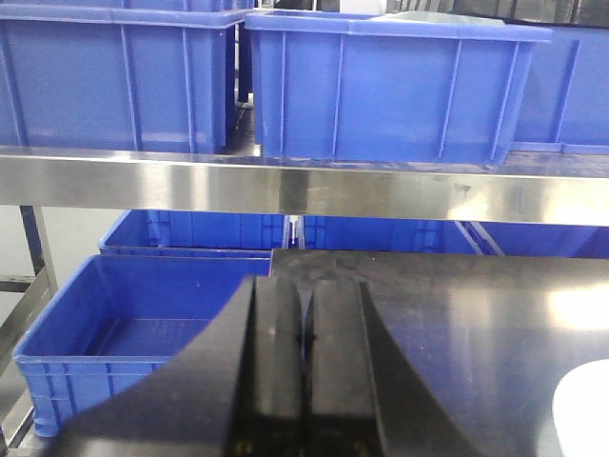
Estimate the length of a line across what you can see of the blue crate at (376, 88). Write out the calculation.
Real size ≈ 32.3 cm
Endpoints: (254, 82), (522, 96)
Apparent size = sqrt((522 - 254)^2 + (96 - 82)^2) = 268 px
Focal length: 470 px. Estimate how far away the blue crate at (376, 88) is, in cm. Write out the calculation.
Distance = focal length * real size / apparent size = 470 * 32.3 / 268 = 56.6 cm
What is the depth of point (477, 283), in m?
0.511
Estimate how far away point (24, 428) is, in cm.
76.8
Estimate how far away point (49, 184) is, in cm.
53.1
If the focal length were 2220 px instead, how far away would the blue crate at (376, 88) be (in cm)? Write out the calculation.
Distance = focal length * real size / apparent size = 2220 * 32.3 / 268 = 267.6 cm
